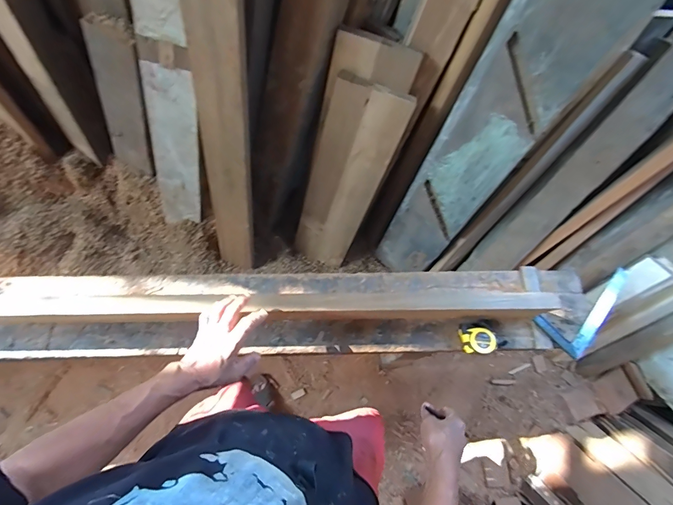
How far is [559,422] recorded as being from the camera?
1235mm

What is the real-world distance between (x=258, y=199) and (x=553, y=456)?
1271mm

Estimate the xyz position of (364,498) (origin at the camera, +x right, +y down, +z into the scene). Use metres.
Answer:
(0.041, 0.378, 0.542)

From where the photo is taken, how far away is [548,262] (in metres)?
1.13

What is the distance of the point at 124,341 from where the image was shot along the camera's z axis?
0.73 metres

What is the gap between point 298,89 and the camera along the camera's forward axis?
849 millimetres

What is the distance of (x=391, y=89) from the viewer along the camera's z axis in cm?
79.4

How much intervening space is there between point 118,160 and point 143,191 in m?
0.12

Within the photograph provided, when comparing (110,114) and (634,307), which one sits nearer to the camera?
(110,114)

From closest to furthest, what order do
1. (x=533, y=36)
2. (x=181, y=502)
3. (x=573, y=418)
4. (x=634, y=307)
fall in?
(x=181, y=502) < (x=533, y=36) < (x=634, y=307) < (x=573, y=418)

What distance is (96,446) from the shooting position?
0.42 metres

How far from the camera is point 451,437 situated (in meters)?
0.58

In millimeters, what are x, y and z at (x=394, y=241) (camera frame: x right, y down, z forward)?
(202, -39, 1268)

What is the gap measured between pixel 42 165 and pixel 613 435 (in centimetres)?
207.4

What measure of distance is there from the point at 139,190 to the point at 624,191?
1378 millimetres

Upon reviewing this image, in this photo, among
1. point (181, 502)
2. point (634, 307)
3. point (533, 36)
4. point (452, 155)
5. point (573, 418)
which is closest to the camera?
point (181, 502)

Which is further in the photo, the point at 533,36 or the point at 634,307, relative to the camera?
the point at 634,307

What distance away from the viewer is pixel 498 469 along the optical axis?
1214 mm

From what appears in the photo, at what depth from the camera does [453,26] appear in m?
0.74

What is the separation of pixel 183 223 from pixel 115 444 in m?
0.85

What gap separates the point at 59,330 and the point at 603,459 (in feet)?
5.03

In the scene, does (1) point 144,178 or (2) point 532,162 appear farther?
(1) point 144,178

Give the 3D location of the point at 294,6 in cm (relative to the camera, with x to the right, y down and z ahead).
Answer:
(-8.8, -50.4, 73.1)
